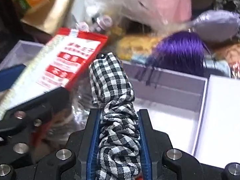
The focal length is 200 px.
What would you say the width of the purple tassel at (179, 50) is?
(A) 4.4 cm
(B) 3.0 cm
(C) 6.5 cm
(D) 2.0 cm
A

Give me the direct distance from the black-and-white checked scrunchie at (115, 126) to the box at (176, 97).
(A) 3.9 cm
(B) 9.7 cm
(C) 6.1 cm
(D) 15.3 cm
B

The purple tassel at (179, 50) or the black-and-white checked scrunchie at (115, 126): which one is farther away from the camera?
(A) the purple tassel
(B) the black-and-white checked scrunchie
A

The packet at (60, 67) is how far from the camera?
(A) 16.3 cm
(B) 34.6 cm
A

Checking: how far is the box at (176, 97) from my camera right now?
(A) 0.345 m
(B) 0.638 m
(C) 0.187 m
C

